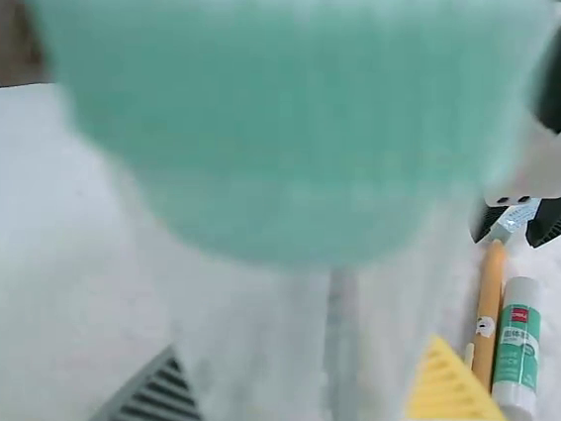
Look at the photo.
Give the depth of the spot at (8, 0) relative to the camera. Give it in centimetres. 98.8 centimetres.
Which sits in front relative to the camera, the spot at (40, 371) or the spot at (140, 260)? The spot at (40, 371).
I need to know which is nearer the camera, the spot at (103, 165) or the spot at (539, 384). The spot at (539, 384).
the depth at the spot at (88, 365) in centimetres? 23.6 centimetres.
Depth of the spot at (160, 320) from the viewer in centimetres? 25.4 centimetres.
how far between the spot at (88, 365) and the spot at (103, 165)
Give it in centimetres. 16.3 centimetres.
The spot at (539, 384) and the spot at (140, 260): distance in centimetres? 23.5 centimetres.
